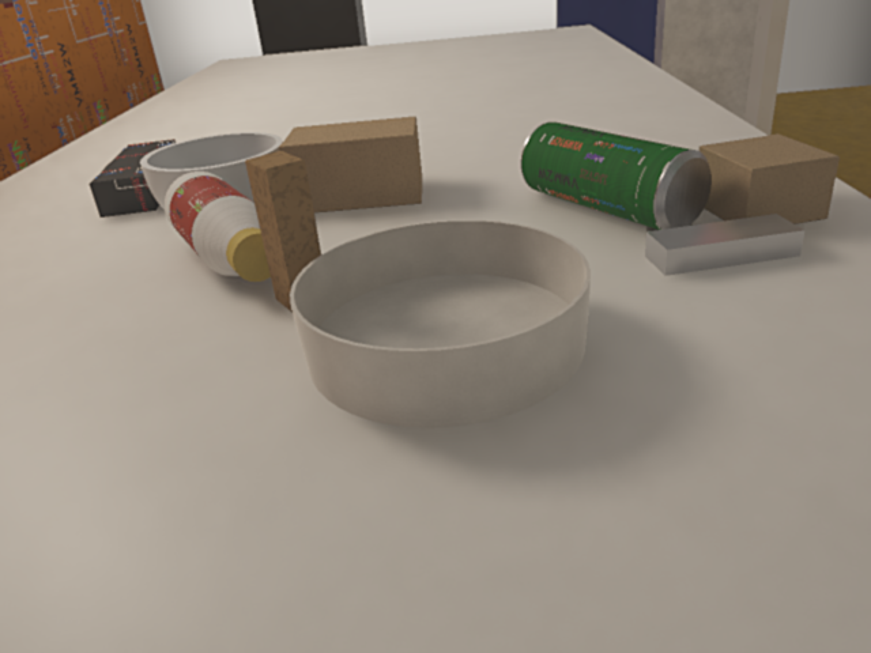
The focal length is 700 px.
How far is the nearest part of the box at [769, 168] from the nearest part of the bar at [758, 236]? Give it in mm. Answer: 13 mm
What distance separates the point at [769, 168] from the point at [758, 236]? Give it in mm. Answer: 55 mm
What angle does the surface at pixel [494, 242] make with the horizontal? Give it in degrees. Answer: 88°
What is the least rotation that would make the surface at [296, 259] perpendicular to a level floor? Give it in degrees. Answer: 0°
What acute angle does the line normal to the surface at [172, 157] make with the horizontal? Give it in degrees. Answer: 3°
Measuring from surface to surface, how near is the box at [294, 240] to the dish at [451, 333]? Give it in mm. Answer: 14 mm
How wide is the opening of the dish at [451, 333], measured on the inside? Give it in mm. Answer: 140 mm
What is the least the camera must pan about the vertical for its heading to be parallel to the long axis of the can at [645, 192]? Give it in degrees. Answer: 32°
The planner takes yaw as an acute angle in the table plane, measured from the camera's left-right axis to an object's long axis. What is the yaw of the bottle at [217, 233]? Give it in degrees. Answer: 58°
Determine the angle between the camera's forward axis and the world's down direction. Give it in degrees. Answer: 61°
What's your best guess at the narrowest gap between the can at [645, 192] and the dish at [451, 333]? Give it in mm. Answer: 98 mm
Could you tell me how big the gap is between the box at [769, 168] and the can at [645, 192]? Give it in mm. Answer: 9 mm
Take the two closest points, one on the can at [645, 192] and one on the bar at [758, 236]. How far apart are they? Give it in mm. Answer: 17 mm
